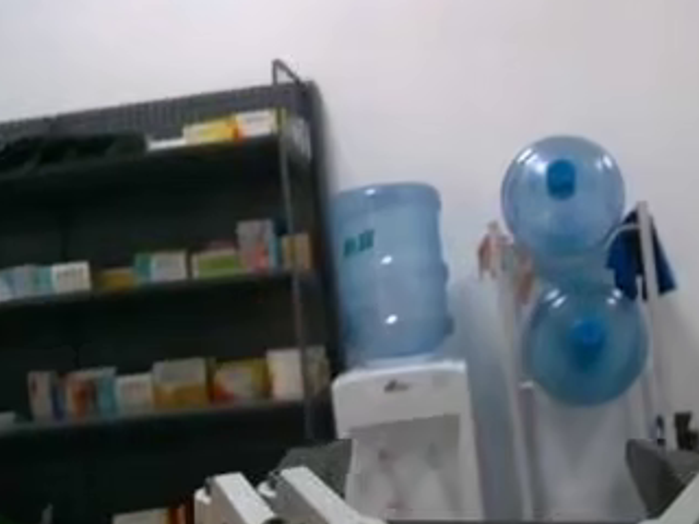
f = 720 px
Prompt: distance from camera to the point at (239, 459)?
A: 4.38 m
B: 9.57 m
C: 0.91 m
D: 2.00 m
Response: D

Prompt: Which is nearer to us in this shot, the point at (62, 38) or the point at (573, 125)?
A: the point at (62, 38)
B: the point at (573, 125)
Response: B

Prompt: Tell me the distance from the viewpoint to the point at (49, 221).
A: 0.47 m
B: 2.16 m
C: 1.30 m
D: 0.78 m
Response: B

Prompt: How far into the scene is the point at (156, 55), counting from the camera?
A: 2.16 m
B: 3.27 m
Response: A

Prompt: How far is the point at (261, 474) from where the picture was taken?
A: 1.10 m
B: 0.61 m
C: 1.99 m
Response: C

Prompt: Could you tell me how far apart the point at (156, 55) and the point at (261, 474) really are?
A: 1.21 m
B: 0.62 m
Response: A

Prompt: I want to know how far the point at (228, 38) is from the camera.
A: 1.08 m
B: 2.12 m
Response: B

